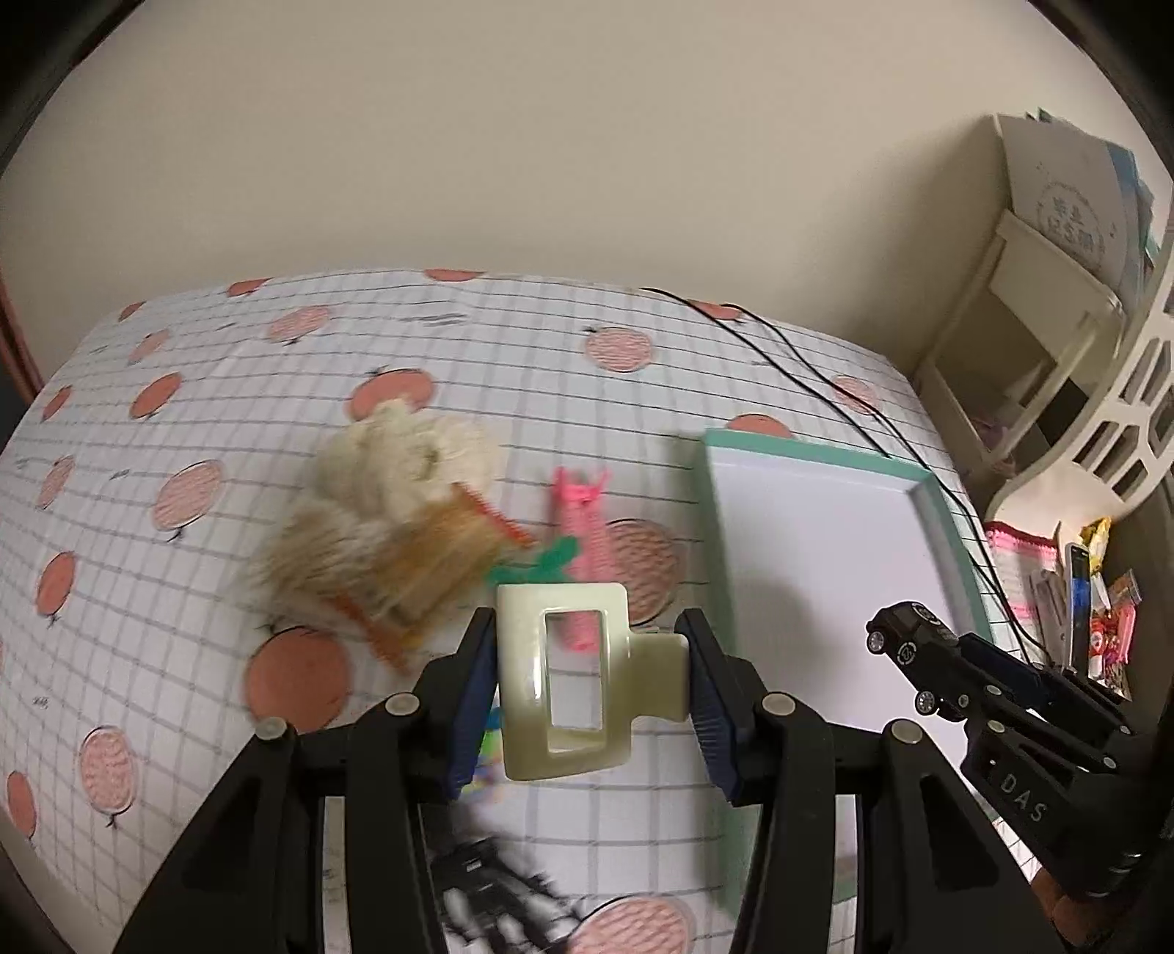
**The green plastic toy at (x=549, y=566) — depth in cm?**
21.8 cm

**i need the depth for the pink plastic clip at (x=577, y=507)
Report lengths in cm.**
25.0 cm

